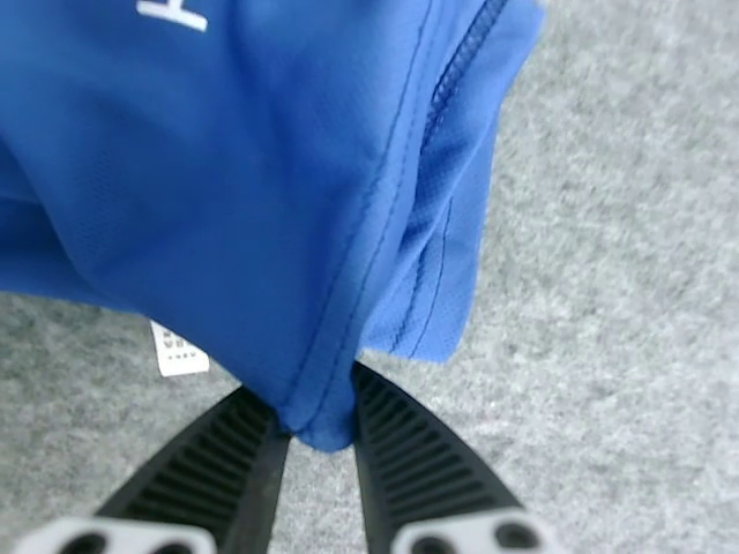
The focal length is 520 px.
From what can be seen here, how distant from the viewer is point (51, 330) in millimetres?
156

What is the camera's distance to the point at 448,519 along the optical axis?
3.14 inches

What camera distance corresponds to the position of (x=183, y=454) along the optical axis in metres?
0.092

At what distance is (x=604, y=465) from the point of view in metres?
0.162

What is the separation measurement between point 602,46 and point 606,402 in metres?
0.107

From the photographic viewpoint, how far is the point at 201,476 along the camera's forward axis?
8.8 cm

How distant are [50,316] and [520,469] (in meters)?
0.149

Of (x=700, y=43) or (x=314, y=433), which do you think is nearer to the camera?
(x=314, y=433)

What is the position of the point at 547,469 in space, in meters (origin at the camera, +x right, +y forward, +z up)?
(0.057, 0.162, -0.061)

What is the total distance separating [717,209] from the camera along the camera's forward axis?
160 mm

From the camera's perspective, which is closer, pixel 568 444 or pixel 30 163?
pixel 30 163

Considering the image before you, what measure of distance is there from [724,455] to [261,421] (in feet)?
0.486

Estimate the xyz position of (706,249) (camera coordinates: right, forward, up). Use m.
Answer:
(0.105, 0.161, 0.006)

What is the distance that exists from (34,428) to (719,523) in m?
0.214

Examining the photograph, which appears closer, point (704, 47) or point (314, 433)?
point (314, 433)

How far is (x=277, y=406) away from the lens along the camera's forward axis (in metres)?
0.109

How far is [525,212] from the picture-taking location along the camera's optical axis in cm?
15.9
